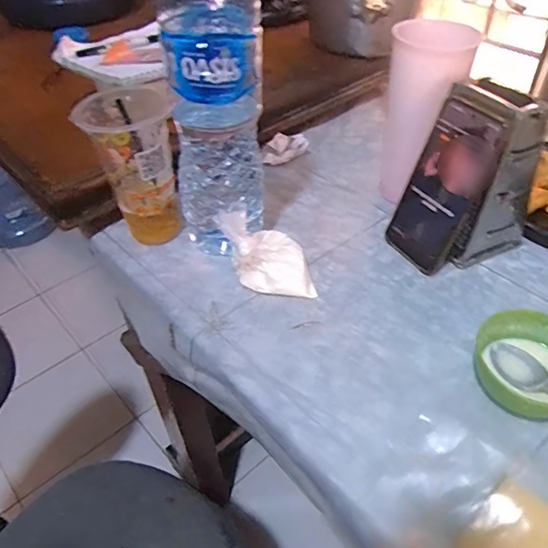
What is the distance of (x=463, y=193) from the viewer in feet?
1.605

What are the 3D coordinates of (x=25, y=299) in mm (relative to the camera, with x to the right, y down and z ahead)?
(-832, 85, 1673)

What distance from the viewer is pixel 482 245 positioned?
53.4 cm

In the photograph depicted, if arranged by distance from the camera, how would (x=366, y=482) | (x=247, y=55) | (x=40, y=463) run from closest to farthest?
(x=366, y=482)
(x=247, y=55)
(x=40, y=463)

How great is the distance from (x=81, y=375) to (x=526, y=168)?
1.324 meters

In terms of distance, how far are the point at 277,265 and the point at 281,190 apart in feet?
0.562

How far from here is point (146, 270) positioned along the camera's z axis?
1.812 ft

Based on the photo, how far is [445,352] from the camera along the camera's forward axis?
0.461 m

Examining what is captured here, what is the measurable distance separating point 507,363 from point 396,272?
0.501 ft

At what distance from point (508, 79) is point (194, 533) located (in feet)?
2.657

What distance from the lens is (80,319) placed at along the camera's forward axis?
155.5cm

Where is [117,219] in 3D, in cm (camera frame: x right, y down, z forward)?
(-19.0, -6.7, 60.9)

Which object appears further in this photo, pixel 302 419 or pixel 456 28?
pixel 456 28

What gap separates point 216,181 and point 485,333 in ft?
0.944

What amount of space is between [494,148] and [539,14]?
1.512 feet

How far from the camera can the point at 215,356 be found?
0.468 meters

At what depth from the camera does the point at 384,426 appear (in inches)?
15.92

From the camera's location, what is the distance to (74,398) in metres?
1.421

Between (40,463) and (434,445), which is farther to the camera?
(40,463)

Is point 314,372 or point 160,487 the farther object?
point 160,487

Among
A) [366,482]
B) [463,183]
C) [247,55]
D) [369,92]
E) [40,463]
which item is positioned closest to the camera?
[366,482]

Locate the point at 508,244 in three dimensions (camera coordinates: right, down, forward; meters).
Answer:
(0.259, -0.032, 0.553)

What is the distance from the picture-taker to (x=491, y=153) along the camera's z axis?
0.457m
